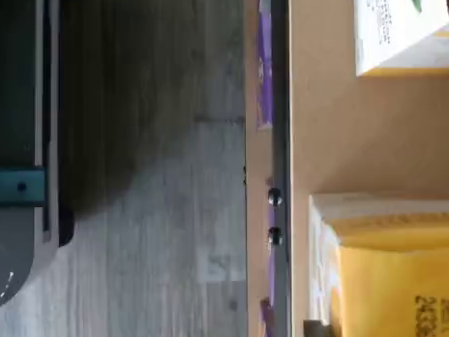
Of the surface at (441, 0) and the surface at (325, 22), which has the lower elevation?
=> the surface at (325, 22)
